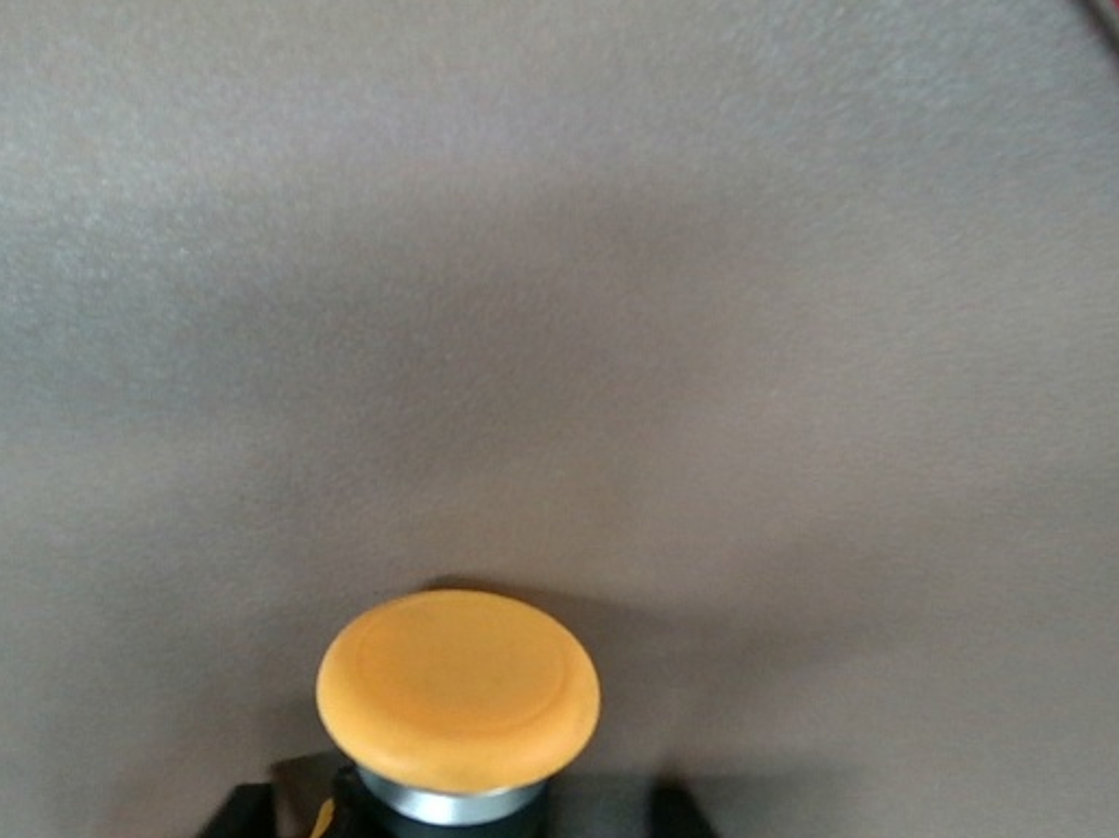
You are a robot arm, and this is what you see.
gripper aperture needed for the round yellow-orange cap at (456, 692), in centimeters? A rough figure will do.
About 4 centimeters
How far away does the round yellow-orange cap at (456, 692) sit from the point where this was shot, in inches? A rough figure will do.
About 5 inches
